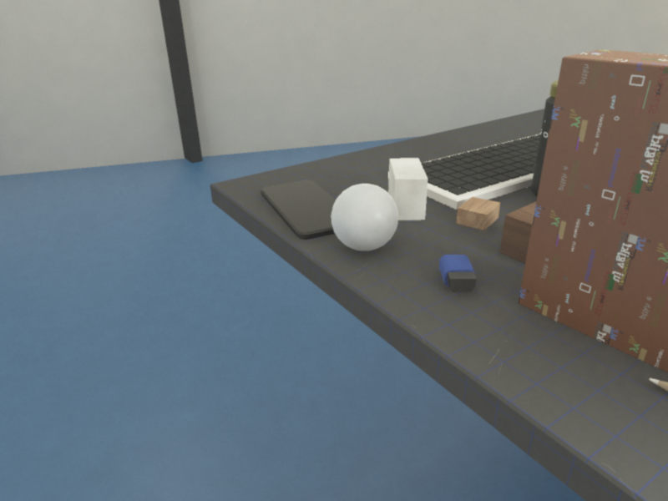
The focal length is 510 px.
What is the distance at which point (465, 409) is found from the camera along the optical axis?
1200 mm

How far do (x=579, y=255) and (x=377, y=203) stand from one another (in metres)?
0.181

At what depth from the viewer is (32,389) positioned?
1.289 metres

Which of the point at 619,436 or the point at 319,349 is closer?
the point at 619,436

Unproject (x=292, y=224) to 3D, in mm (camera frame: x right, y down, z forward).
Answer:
(-45, -29, 554)

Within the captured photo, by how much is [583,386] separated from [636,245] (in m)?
0.100

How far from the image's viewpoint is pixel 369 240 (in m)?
0.482

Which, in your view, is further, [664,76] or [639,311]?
[639,311]

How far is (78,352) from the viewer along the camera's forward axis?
141.5 cm

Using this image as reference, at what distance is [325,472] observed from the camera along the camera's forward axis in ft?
3.459

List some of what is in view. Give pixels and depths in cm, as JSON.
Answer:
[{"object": "ball", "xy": [364, 217], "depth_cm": 47.2}, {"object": "plug", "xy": [457, 273], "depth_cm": 44.0}, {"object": "box", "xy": [408, 188], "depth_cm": 55.8}, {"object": "phone", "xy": [302, 207], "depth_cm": 59.5}]

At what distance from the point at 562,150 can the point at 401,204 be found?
0.230 metres

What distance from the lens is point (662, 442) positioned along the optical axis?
29.6 cm

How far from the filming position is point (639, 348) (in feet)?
1.170

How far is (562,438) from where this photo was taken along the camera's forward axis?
0.300m

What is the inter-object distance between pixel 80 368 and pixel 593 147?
1.383m

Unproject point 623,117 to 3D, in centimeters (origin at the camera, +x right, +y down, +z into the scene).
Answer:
(18.1, -8.3, 31.7)

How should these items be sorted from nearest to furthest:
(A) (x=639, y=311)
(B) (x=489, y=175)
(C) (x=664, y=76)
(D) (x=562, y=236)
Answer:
(C) (x=664, y=76)
(A) (x=639, y=311)
(D) (x=562, y=236)
(B) (x=489, y=175)
